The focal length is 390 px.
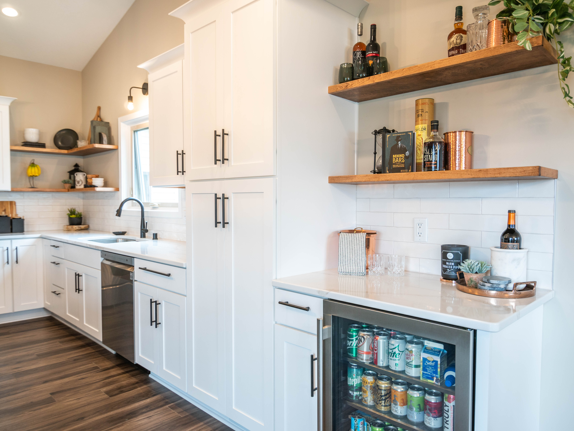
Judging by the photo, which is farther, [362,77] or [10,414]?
[10,414]

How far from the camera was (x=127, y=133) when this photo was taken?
440cm

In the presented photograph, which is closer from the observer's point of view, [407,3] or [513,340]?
[513,340]

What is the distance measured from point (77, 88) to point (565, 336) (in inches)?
231

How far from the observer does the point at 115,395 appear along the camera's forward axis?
8.54 ft

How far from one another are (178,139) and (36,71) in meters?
3.48

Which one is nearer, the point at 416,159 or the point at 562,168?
the point at 562,168

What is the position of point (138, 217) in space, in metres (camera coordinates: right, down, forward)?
(-1.61, 0.02, 4.28)

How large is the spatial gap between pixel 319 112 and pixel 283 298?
0.99 m

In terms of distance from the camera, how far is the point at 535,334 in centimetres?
157

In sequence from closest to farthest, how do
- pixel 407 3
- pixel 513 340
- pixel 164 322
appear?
pixel 513 340 → pixel 407 3 → pixel 164 322

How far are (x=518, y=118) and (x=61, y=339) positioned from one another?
405 centimetres

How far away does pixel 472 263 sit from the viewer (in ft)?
5.35

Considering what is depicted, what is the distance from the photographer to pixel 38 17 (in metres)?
4.32

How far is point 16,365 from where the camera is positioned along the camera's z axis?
313 cm

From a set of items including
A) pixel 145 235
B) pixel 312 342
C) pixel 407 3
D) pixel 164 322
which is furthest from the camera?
pixel 145 235

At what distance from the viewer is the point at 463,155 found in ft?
5.71

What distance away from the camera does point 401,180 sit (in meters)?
1.83

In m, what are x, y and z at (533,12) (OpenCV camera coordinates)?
(0.94, -0.77, 1.48)

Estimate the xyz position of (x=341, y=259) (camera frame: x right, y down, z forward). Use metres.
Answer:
(0.28, 0.23, 2.01)

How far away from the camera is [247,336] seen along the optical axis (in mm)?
2037

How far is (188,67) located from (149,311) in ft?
5.32

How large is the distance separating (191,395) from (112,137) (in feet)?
10.9
